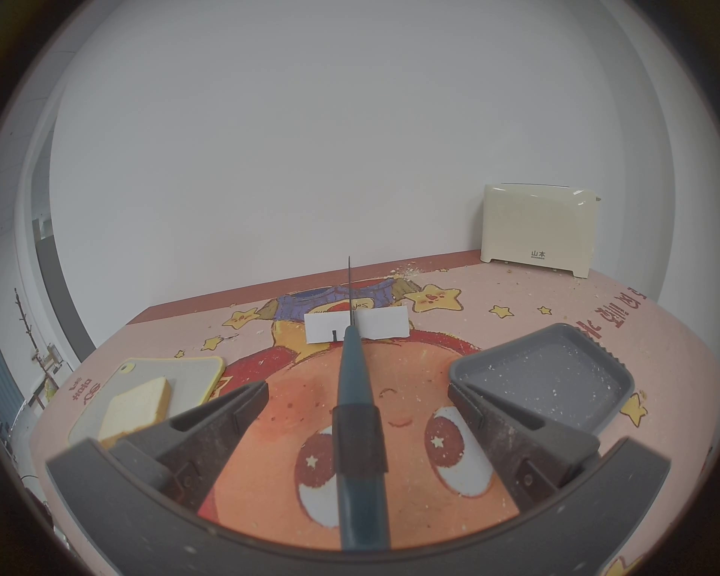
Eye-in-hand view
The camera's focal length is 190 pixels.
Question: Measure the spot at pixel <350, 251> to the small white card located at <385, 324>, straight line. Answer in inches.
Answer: 10.3 inches

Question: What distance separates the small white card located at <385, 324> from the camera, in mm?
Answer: 203 millimetres

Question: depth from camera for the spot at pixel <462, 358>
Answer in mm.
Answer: 144 millimetres

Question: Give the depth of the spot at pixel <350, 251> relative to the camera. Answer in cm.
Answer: 43.0 centimetres

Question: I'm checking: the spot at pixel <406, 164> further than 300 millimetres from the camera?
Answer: yes

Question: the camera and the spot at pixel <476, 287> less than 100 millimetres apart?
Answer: no

